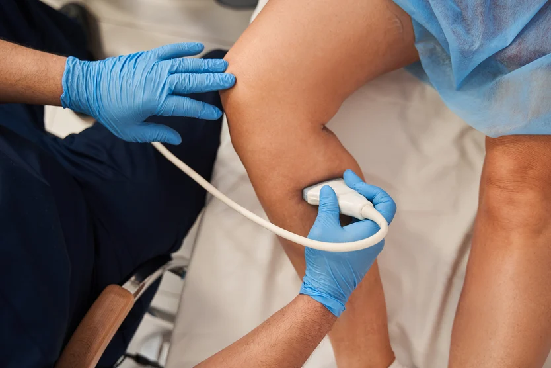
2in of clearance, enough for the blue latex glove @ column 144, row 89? Nope
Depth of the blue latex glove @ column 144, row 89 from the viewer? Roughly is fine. 27in
